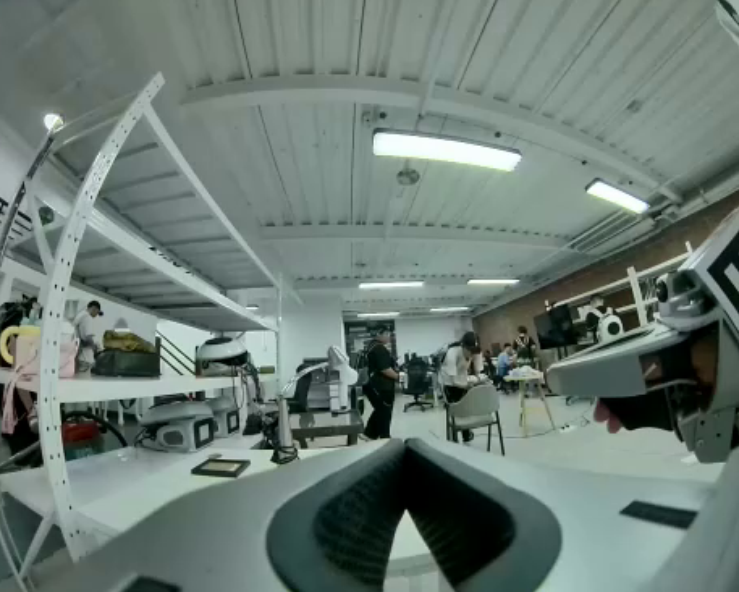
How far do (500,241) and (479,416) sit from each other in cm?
249.2

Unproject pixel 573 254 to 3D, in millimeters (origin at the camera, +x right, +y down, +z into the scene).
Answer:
(3838, -859, 3709)

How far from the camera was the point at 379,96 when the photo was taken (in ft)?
4.308

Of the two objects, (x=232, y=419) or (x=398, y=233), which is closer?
(x=232, y=419)

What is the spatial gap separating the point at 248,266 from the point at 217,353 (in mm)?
736

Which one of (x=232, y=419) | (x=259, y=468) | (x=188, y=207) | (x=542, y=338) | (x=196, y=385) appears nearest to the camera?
(x=259, y=468)

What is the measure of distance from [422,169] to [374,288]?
9.828ft

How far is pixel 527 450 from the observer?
1811mm

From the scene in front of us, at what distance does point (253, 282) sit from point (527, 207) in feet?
10.873

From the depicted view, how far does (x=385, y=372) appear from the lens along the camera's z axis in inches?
105.25

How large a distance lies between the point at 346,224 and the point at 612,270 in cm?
458.3

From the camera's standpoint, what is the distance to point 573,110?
1318 mm

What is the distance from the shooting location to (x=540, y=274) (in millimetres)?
4454

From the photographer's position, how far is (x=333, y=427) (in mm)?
1516

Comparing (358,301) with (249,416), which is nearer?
(249,416)

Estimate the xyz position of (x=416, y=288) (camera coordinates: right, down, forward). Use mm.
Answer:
(958, -156, 4943)

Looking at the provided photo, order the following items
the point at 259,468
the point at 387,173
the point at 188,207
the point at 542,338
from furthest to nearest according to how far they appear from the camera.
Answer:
the point at 542,338, the point at 387,173, the point at 188,207, the point at 259,468

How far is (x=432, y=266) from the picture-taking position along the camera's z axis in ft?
14.681

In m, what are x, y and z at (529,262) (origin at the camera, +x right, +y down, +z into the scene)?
(3.201, -0.718, 4.294)

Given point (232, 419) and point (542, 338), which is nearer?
point (232, 419)

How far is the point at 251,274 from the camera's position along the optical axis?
1937 millimetres

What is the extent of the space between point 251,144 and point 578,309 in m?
5.240

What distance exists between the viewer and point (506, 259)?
167.11 inches
